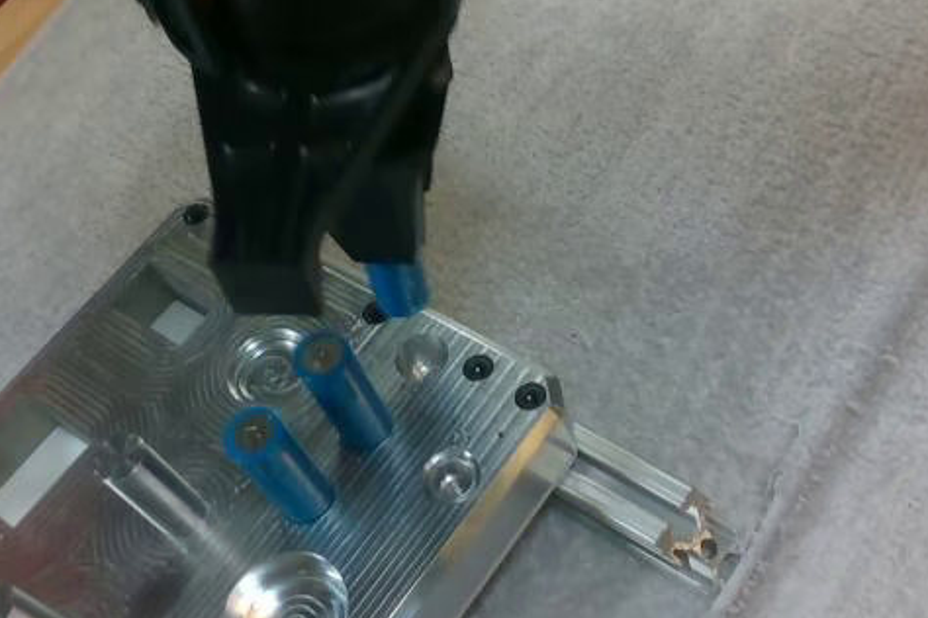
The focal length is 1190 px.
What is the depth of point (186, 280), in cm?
44.7
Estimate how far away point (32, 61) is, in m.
0.629
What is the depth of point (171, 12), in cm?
26.4
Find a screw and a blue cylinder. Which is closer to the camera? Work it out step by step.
Screw: at (478, 364), depth ≈ 39.9 cm
Blue cylinder: at (261, 442), depth ≈ 34.6 cm
Comparison: 34.6 < 39.9
Closer: blue cylinder
